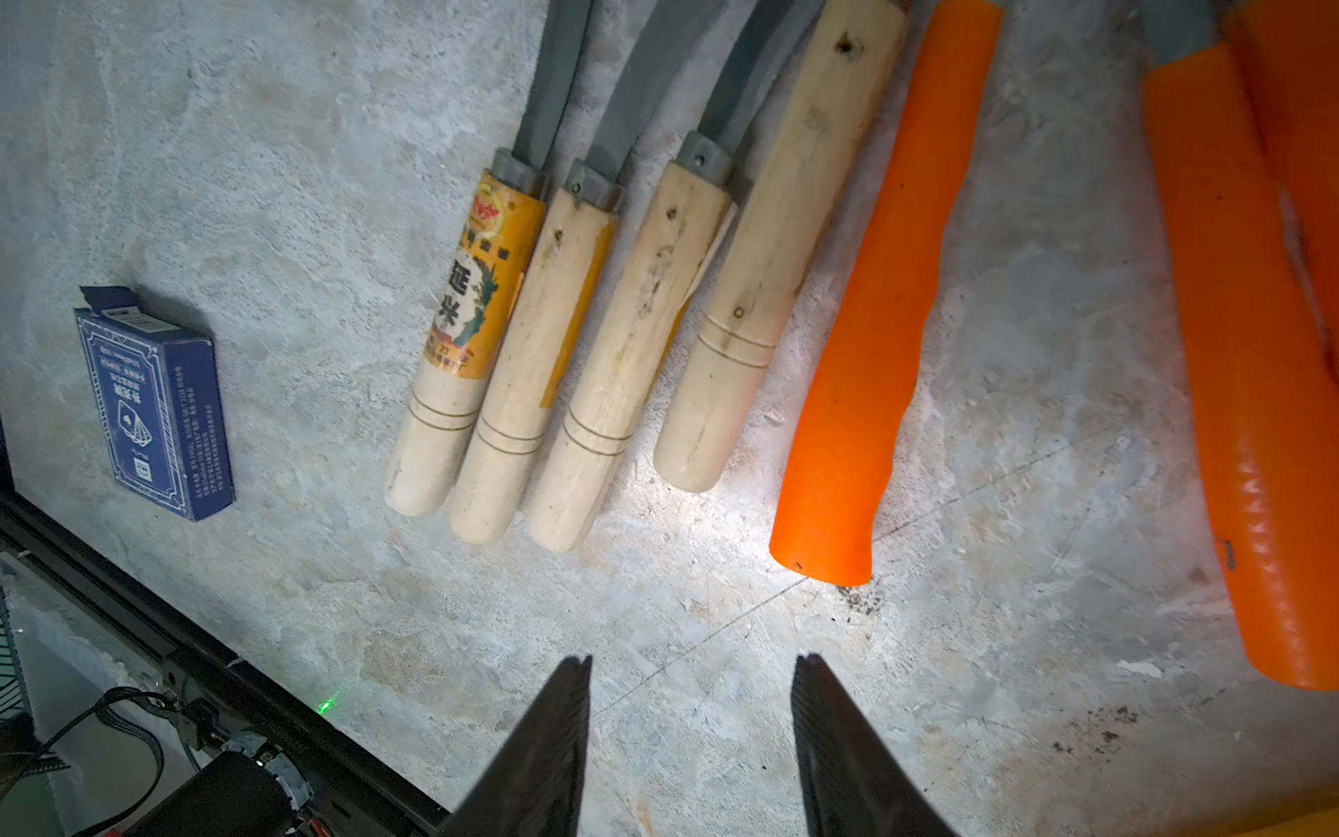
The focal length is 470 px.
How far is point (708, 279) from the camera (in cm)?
15.3
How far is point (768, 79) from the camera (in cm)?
12.5
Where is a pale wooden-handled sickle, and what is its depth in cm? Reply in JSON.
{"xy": [862, 27], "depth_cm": 10.7}
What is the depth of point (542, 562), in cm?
20.5
